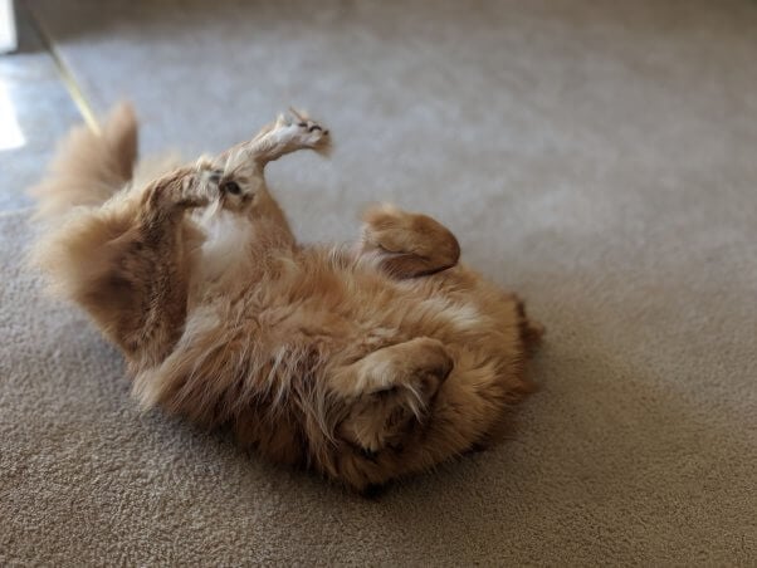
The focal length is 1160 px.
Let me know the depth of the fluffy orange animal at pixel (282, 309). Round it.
about 99 centimeters
